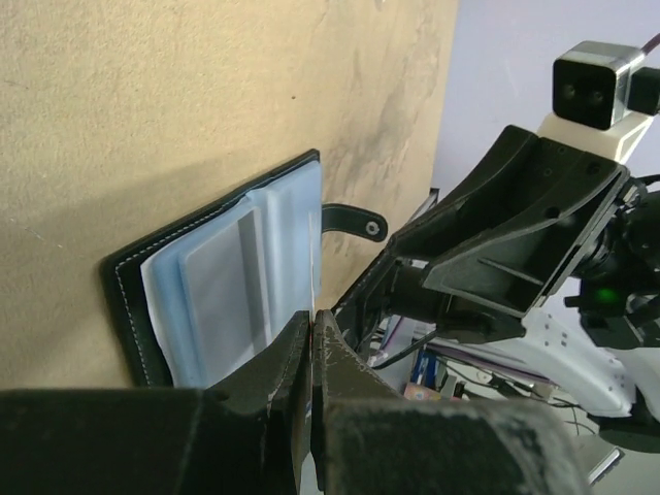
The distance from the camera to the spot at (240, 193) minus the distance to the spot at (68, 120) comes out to 7.6 cm.
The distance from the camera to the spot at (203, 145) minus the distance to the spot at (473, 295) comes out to -6.9 cm.
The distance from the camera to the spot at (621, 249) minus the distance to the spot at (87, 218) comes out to 16.1 cm.
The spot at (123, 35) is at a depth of 11.9 cm.
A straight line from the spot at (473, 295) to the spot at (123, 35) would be 20.3 cm long.
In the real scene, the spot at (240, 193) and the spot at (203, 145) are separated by 3.1 cm, point to point.
